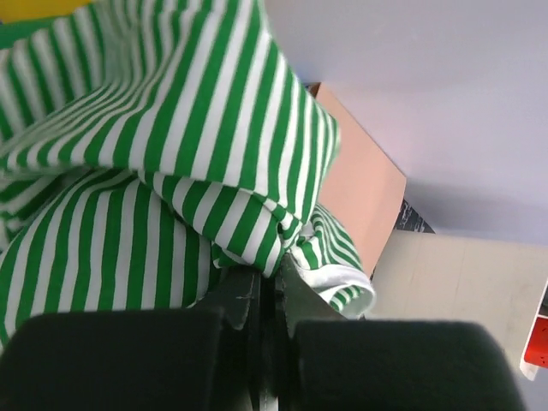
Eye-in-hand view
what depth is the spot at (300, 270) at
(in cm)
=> 13.9 centimetres
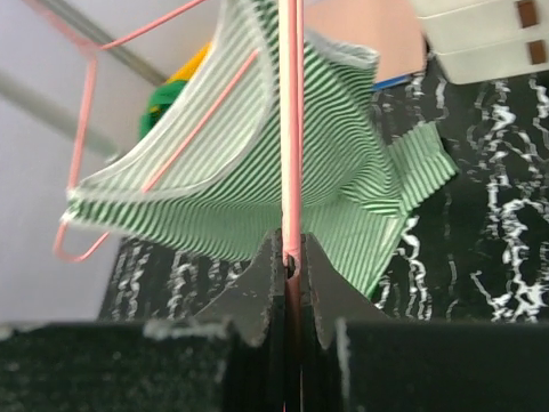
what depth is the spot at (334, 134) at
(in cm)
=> 54.2 centimetres
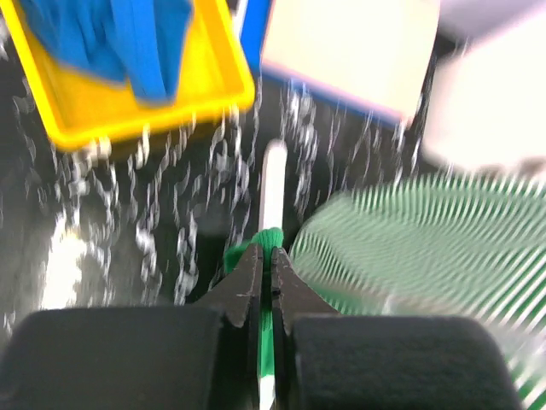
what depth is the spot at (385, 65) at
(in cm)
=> 58.9 centimetres
